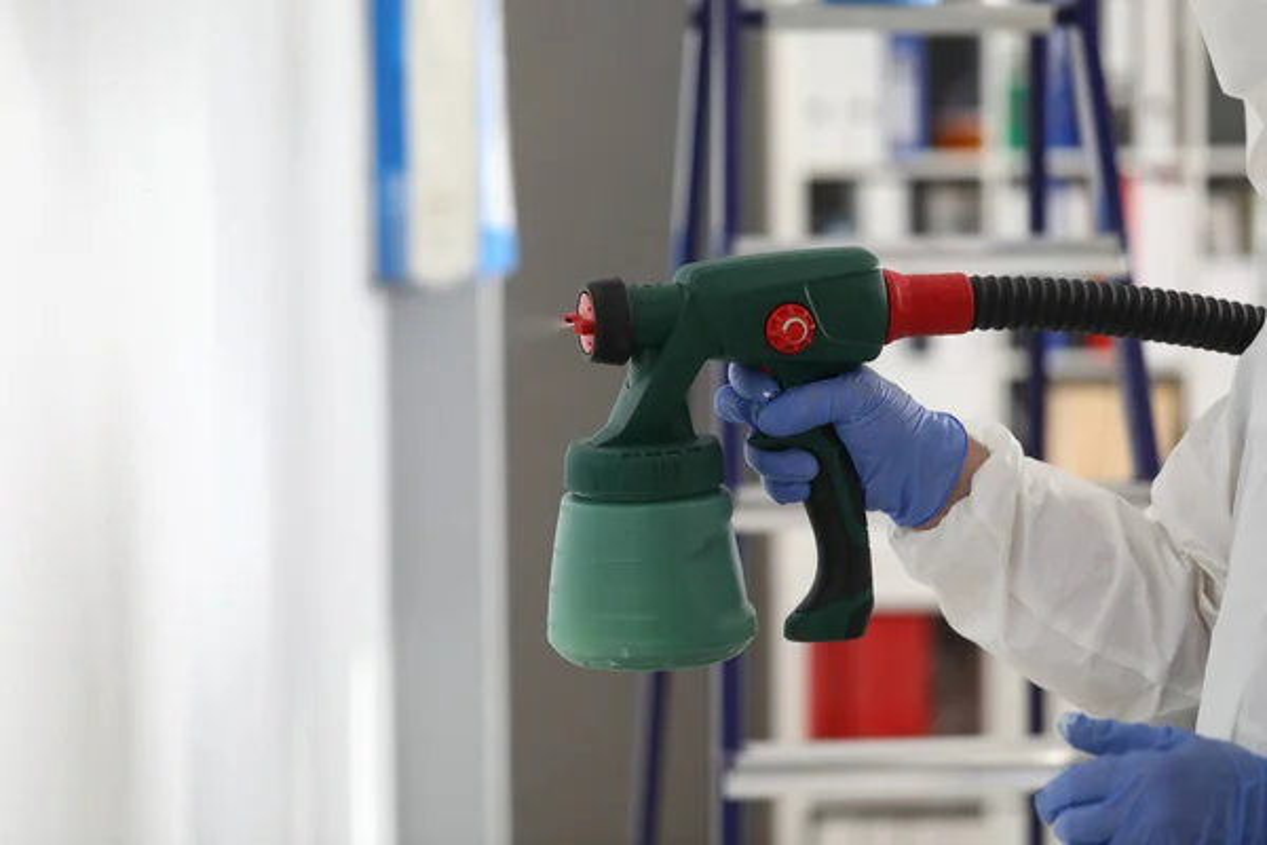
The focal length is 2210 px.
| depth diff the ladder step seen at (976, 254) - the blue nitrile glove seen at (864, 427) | 0.47 meters |
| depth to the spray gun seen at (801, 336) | 1.36 meters |
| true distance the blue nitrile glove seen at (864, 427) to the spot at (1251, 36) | 0.39 meters |
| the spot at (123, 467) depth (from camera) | 1.51 meters |
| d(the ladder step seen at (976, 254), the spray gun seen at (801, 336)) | 0.61 meters |
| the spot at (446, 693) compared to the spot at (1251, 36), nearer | the spot at (1251, 36) |
